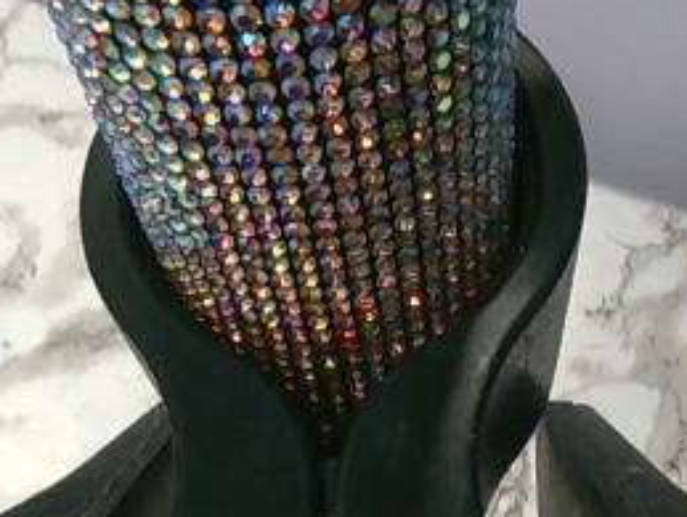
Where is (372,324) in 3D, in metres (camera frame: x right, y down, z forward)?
(0.003, 0.007, 0.104)

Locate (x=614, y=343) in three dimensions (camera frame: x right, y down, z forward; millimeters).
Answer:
(136, 43, 509)

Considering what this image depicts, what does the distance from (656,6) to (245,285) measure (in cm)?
48.6

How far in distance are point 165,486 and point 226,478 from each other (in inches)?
0.58

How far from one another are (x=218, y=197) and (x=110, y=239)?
0.081 feet

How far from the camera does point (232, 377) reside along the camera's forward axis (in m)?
0.10

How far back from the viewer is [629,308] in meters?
0.52

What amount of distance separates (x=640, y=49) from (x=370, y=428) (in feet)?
1.64

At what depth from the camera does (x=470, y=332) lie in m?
0.10

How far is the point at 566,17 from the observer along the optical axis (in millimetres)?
563

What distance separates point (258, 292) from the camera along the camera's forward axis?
0.10m

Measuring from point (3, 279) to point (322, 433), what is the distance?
45.7 cm

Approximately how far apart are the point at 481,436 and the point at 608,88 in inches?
20.19

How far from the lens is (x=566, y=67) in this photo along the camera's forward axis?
0.59 metres

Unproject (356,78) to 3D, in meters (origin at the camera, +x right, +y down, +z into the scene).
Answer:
(0.001, -0.015, 0.086)

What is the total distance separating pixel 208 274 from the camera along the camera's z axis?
103mm

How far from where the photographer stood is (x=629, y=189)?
620 millimetres

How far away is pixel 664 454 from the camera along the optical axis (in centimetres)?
46.8
